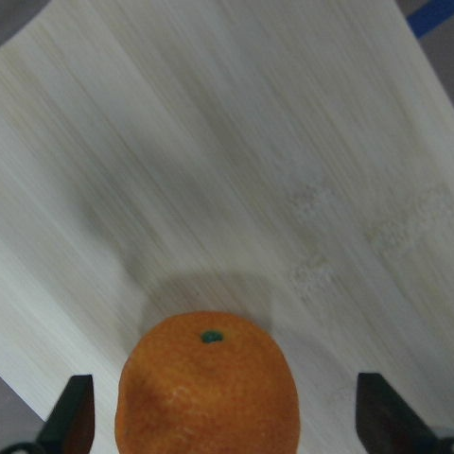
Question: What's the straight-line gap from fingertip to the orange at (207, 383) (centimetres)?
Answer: 2.1 centimetres

